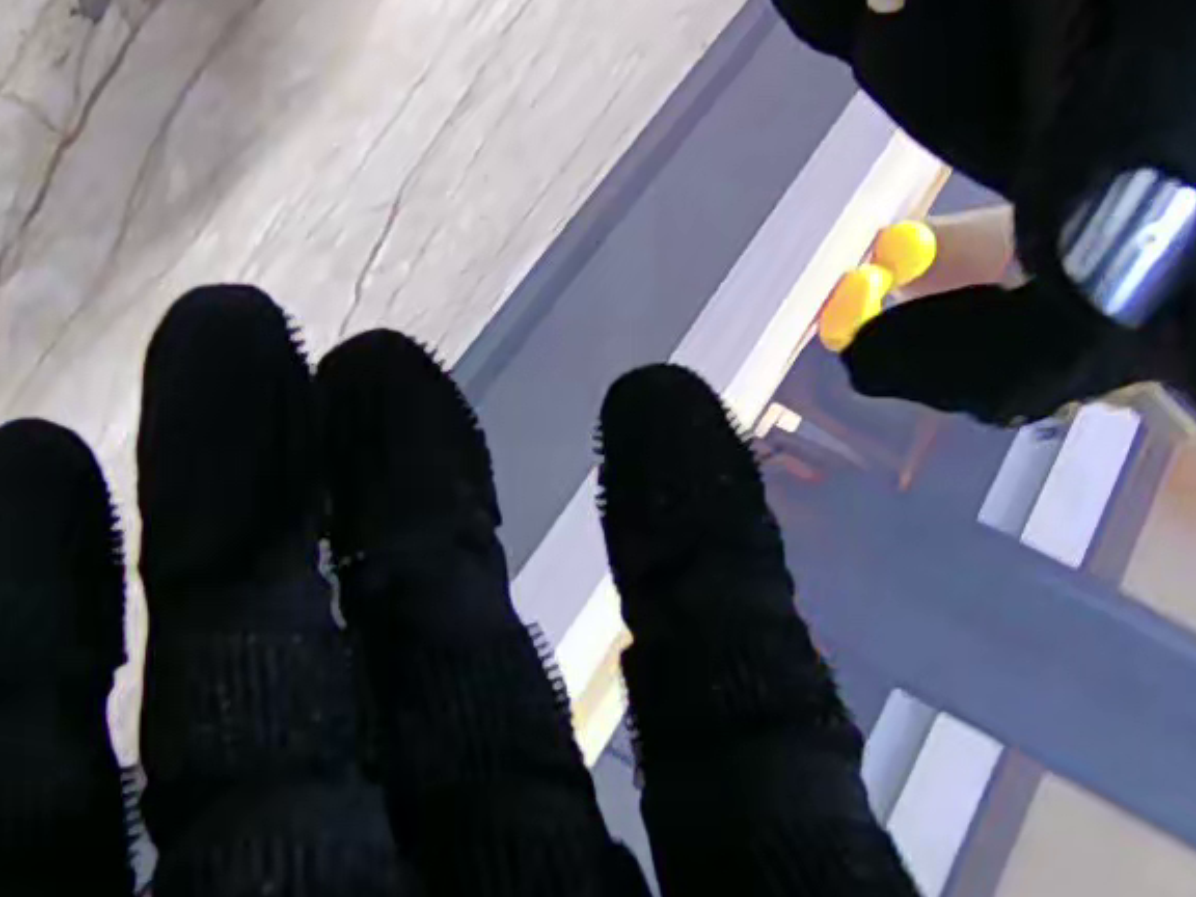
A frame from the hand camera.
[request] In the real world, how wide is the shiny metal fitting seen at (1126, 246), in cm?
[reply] From the image, the width of the shiny metal fitting seen at (1126, 246) is estimated at 1.4 centimetres.
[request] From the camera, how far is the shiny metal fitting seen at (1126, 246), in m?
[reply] The shiny metal fitting seen at (1126, 246) appears at a camera distance of 0.127 metres.
